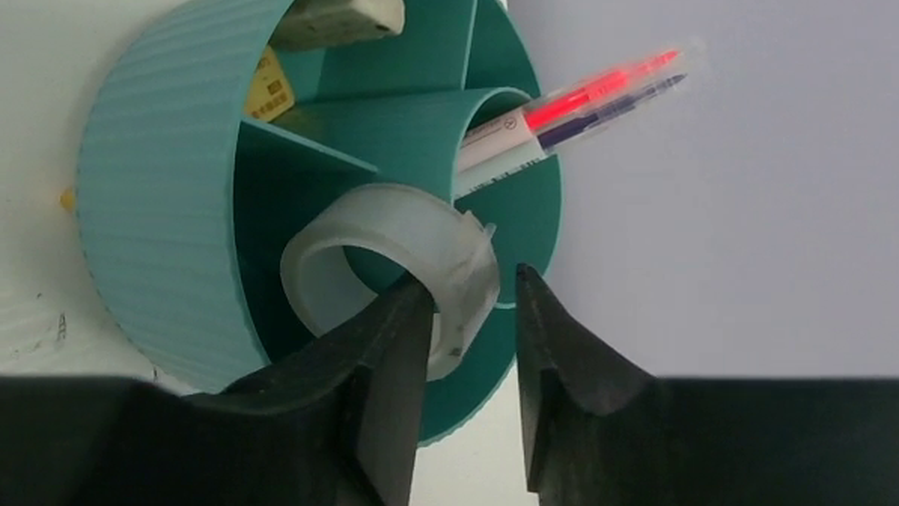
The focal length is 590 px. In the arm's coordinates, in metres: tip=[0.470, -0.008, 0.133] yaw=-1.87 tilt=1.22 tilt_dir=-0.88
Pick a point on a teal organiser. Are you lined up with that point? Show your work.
Teal organiser: pixel (196, 192)
Where the gripper would land if it went straight down: (472, 279)
Offset right in the picture ~ -0.053 m
Offset up in the picture ~ 0.020 m
Picture right, in the arm's axes = (cos(yaw), sin(yaw)) = (cos(-1.87), sin(-1.87)) = (-0.295, -0.956)
Picture up, in the arm's axes = (-sin(yaw), cos(yaw)) = (0.956, -0.295)
Move = offset right * picture right + offset up * picture up = -0.053 * (-0.295, -0.956) + 0.020 * (0.956, -0.295) = (0.035, 0.045) m
Target = tip + move = (0.470, -0.008) + (0.035, 0.045) = (0.505, 0.037) m
Distance to move = sqrt(0.035**2 + 0.045**2) = 0.057 m
Lined up (within 0.02 m)? 0.057 >= 0.02, so no
